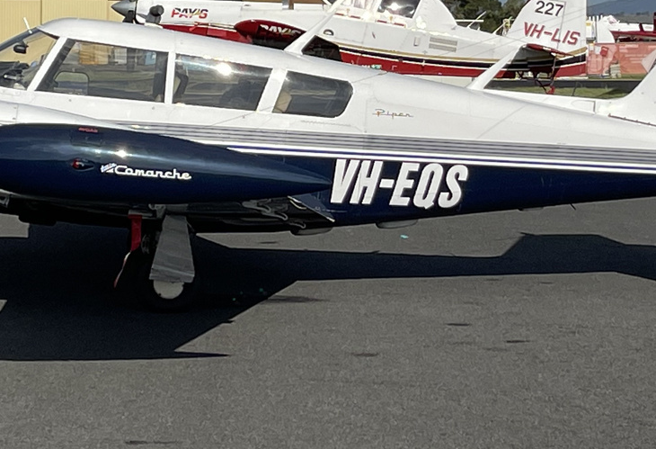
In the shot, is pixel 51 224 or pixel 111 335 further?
pixel 51 224

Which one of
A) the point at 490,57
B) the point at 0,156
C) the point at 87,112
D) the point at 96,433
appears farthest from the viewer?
the point at 490,57

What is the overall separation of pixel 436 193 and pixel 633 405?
310 cm

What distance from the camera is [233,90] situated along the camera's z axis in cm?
912

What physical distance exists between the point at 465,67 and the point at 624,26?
5232 centimetres

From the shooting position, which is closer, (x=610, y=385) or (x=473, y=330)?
(x=610, y=385)

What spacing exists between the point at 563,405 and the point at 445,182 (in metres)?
3.06

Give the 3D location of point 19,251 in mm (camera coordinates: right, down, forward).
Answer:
(-2697, 234, 10870)

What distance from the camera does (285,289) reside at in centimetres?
963

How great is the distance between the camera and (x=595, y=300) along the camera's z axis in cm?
931

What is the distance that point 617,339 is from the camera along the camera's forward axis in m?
8.15

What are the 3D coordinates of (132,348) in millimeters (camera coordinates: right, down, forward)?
(-1214, 767, 7781)

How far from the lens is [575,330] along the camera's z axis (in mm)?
8368

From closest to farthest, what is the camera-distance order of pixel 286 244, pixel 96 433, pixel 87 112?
pixel 96 433 → pixel 87 112 → pixel 286 244

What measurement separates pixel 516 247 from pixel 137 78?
13.8 ft

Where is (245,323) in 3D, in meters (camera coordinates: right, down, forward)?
(-0.56, 0.67, 8.51)

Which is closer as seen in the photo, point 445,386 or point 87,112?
point 445,386

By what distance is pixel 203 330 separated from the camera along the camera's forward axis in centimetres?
831

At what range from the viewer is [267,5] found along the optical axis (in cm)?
2742

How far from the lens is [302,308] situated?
8949mm

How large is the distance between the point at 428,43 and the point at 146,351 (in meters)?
19.3

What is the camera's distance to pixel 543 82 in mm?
34190

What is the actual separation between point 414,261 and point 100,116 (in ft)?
10.7
